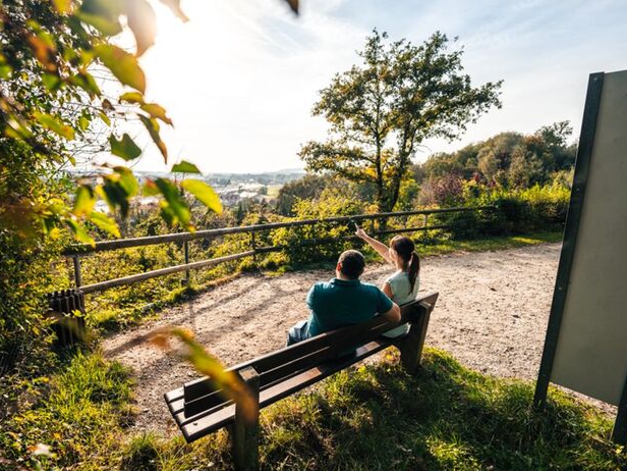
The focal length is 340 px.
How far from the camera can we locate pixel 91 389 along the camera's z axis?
287 cm

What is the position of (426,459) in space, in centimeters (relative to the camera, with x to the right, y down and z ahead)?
(79, 156, 245)

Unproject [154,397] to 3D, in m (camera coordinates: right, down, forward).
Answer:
(-1.48, 1.49, 3.09)

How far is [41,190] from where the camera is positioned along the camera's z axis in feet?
7.73

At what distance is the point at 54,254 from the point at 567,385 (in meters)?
4.23

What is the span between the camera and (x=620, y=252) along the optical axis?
95.4 inches

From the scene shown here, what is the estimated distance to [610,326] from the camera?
2.53 meters

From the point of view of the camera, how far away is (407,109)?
57.2ft

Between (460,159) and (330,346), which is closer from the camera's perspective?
(330,346)

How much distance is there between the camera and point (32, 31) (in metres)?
0.70

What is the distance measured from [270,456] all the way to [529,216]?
12370mm

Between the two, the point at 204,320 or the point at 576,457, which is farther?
the point at 204,320

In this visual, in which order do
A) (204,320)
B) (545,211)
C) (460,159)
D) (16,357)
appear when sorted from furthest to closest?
(460,159)
(545,211)
(204,320)
(16,357)

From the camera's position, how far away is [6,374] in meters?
2.26

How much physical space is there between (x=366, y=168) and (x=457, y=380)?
16.5m

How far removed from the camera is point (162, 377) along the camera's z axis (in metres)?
3.39

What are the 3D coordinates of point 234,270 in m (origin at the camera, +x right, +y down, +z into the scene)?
(-1.66, 0.73, 7.07)

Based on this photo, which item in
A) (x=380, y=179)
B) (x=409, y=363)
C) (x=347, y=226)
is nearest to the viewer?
(x=409, y=363)

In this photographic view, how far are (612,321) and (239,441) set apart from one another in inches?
105

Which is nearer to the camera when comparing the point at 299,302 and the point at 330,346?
the point at 330,346

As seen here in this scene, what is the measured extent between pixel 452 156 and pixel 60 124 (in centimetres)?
5028

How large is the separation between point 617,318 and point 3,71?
3.37 meters

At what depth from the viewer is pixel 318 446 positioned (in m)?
2.55
